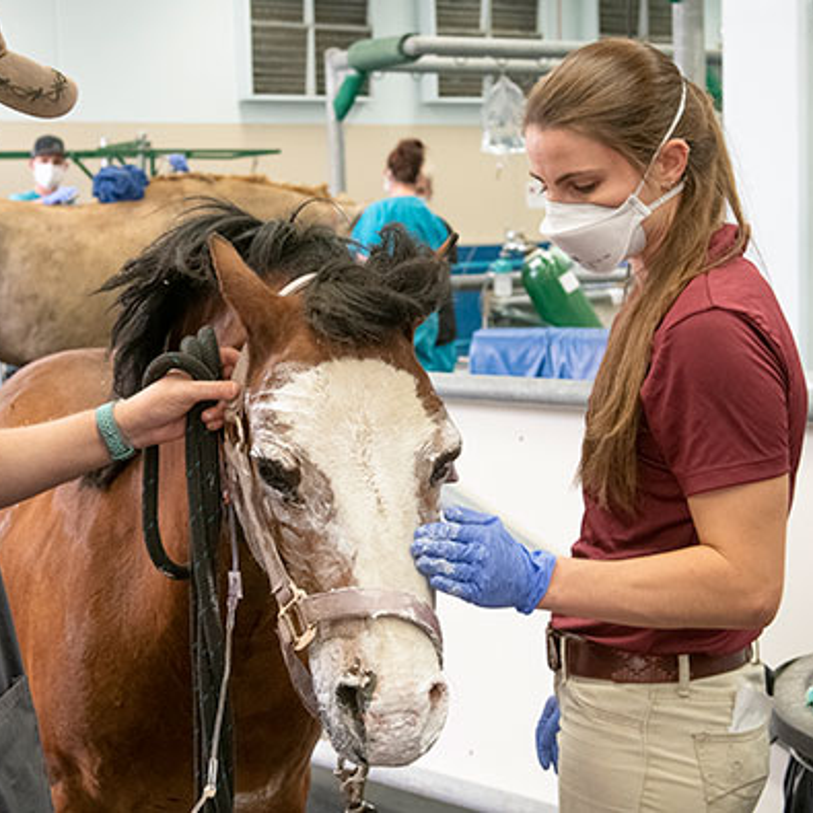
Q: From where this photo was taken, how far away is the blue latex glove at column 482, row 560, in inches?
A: Maybe 71.8 in.
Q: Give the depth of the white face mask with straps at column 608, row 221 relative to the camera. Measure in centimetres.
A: 206.6 cm.
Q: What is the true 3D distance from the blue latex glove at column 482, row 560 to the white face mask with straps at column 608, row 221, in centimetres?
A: Roughly 50.4 cm in a straight line.
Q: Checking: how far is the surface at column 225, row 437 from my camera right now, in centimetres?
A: Looks like 204.4 cm.
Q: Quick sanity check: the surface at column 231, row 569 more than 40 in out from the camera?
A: Yes
